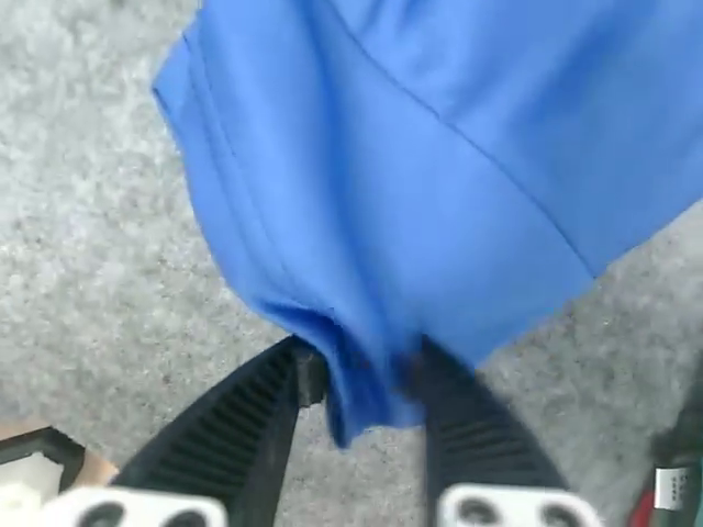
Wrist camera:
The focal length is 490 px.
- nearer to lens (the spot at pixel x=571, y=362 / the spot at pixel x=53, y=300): The spot at pixel x=53, y=300
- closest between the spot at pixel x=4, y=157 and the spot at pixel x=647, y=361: The spot at pixel x=4, y=157
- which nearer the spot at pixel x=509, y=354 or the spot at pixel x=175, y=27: The spot at pixel x=175, y=27
